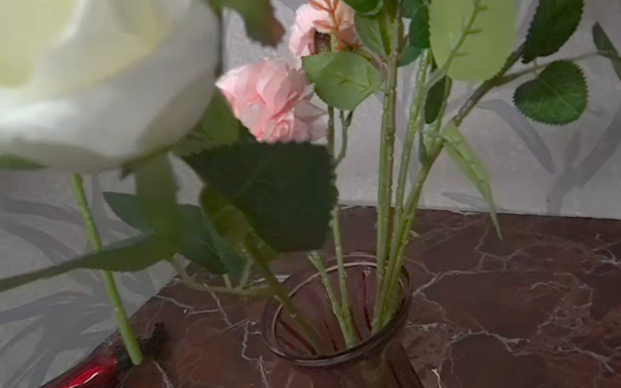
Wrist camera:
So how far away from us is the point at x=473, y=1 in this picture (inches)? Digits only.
7.7
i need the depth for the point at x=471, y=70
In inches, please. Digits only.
8.2
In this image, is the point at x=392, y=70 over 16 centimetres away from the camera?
yes
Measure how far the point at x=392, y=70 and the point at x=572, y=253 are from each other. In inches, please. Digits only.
16.0
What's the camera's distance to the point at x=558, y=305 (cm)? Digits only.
55.0
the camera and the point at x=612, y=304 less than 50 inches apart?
yes
